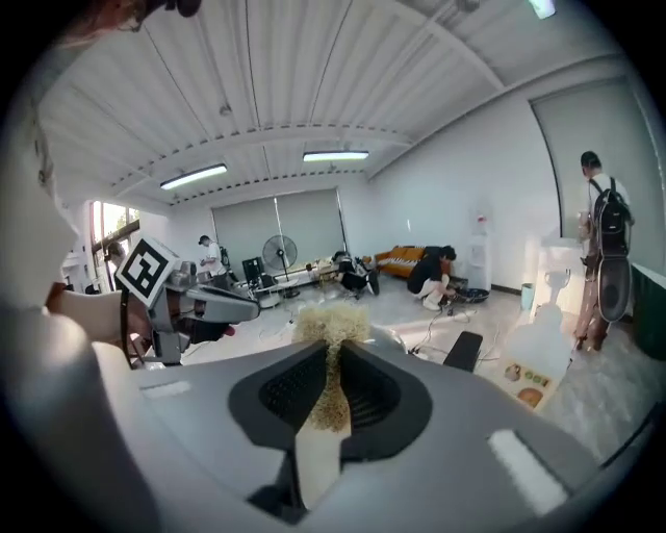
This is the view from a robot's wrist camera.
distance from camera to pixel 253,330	2.03 m.
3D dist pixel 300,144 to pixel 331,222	2.00 m.
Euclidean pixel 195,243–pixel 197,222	0.50 m.
